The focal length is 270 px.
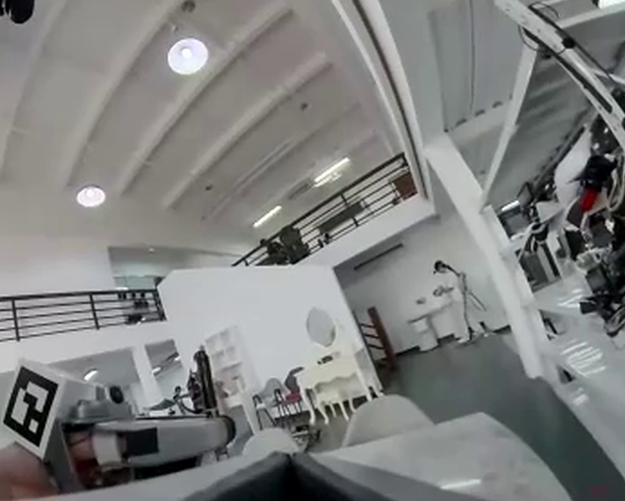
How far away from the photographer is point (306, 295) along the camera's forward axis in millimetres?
4215

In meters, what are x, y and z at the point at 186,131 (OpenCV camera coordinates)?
(-2.727, -2.781, 5.768)

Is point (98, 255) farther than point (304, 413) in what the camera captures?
Yes

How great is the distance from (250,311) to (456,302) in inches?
158.92

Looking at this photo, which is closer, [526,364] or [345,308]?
[526,364]

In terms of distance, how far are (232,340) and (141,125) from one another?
4.86 metres

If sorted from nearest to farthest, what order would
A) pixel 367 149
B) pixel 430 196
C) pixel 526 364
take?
pixel 526 364 < pixel 430 196 < pixel 367 149

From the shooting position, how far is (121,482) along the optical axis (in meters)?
0.14

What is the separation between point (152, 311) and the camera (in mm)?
5839

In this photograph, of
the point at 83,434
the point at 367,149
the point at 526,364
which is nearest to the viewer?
the point at 83,434

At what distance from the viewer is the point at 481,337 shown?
4550 millimetres

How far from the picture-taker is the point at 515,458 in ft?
1.20

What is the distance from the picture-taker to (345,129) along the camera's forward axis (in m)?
7.58

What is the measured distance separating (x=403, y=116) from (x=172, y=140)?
5.22 metres

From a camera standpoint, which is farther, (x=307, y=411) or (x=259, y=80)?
(x=259, y=80)

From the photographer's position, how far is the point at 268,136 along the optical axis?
673.1 centimetres

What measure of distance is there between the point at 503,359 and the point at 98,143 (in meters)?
8.06

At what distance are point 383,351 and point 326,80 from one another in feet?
19.34

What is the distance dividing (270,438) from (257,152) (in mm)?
7055

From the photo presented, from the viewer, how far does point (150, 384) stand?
14.700 ft

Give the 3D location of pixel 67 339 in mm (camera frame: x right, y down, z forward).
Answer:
(-4595, 1415, 3776)

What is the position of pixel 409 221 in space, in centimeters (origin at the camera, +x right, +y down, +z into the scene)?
(179.3, -57.3, 508.4)

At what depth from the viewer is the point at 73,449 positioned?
0.12 meters
